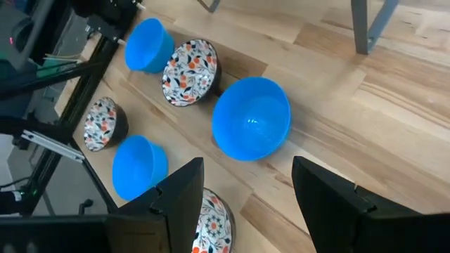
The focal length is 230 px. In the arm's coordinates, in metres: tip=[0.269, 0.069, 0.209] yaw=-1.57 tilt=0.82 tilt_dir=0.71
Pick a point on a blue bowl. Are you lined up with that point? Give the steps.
Blue bowl: at (252, 126)
Going straight down, the gripper lands at: (337, 174)
Gap right in the picture ≈ -0.116 m
Gap up in the picture ≈ 0.076 m
Picture right, in the arm's axes = (cos(yaw), sin(yaw)) = (cos(-1.57), sin(-1.57)) = (0.001, -1.000)
Picture up, in the arm's axes = (-sin(yaw), cos(yaw)) = (1.000, 0.001)
Move = gap right · picture right + gap up · picture up = -0.116 · (0.001, -1.000) + 0.076 · (1.000, 0.001) = (0.076, 0.116) m
Goal = tip + move = (0.269, 0.069) + (0.076, 0.116) = (0.345, 0.185) m
Length of the move = √(0.076² + 0.116²) = 0.139 m
Lined up (within 0.02 m)? 0.139 ≥ 0.02, so no
